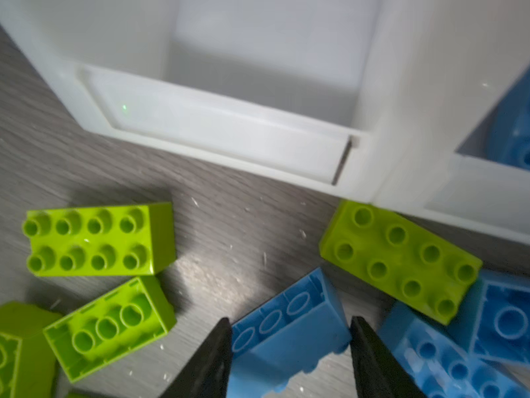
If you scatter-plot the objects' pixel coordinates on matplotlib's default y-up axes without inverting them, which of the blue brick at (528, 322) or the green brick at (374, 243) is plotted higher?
The blue brick.
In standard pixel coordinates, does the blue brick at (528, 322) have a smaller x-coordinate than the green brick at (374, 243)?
No.
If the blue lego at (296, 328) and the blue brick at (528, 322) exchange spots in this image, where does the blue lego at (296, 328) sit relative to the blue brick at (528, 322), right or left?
Right.
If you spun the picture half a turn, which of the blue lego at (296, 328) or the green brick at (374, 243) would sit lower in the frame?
The green brick.
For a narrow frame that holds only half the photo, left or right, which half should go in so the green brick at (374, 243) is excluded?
Left.
